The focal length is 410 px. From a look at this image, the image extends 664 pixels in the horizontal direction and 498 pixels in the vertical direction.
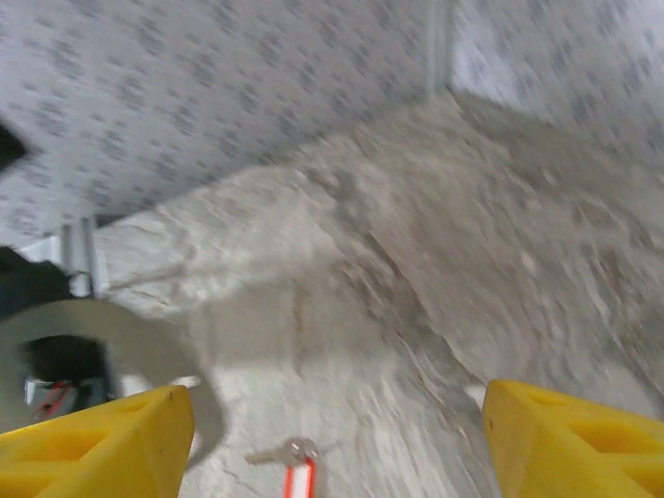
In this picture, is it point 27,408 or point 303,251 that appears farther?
point 303,251

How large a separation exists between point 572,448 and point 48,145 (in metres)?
0.720

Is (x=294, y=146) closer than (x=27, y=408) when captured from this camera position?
No

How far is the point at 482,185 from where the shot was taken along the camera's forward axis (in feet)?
1.885

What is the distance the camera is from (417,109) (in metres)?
0.781

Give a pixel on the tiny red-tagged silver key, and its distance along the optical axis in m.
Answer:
(298, 468), 0.331 m

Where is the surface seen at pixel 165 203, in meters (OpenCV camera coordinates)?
(-0.277, -0.075, 0.667)

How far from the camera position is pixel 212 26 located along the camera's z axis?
612mm

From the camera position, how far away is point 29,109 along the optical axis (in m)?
0.556

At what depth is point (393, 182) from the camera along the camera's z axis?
2.013ft

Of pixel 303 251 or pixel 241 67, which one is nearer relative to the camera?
pixel 303 251

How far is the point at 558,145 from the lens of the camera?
0.622m

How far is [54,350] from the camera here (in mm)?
390

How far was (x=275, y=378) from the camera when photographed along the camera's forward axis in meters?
0.397

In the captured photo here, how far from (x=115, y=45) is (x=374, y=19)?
43.6 cm

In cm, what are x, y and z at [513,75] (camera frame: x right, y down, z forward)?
(32.1, -31.2, 71.8)

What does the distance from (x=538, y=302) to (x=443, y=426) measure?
170mm

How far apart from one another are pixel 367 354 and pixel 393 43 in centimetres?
63.4
